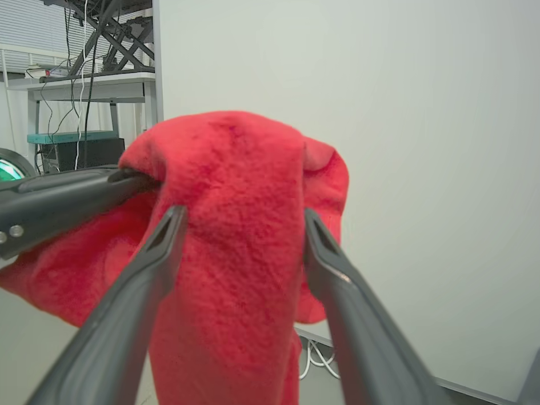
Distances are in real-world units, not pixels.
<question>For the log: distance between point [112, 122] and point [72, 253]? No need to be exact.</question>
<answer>220 cm</answer>
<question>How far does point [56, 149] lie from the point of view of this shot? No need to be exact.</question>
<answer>142 cm</answer>
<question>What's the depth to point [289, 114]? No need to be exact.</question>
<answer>66 cm</answer>
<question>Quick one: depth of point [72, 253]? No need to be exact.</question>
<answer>12 cm</answer>
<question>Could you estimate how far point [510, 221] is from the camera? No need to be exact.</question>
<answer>54 cm</answer>
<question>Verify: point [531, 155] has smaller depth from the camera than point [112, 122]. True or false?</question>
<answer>true</answer>
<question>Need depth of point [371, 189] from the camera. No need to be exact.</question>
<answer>62 cm</answer>
